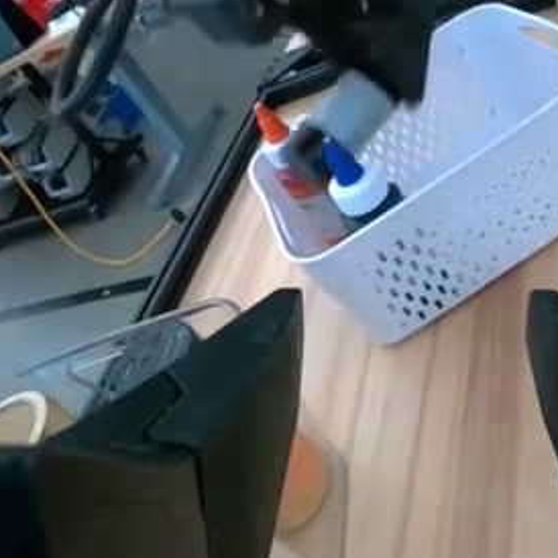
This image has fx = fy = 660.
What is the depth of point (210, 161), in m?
2.836
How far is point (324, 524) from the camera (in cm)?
31.0
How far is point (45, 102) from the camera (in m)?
2.821
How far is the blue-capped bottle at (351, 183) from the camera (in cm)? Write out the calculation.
True span ≈ 3.0 cm
Edges: (334, 201), (370, 165)
Apparent span = √((370 − 334)² + (201 − 165)²) = 51 px
Distance from the camera = focal length × true span ÷ apparent span = 660 × 3.0 ÷ 51 = 38.8 cm
